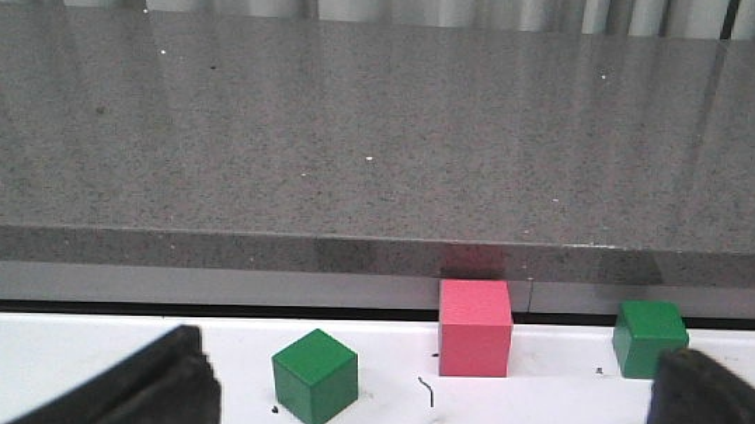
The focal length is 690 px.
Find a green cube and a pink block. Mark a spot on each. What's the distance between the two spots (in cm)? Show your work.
Green cube: at (316, 369), depth ≈ 52.8 cm
Pink block: at (476, 308), depth ≈ 58.2 cm
Offset across the image ≈ 13.1 cm
Depth offset = 58.2 - 52.8 = 5.4 cm
Straight-line distance = √(offset across the image² + depth offset²) = √(13.1² + 5.4²) = 14.2 cm
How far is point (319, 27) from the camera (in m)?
1.088
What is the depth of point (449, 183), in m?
0.689
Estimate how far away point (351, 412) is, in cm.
55.9
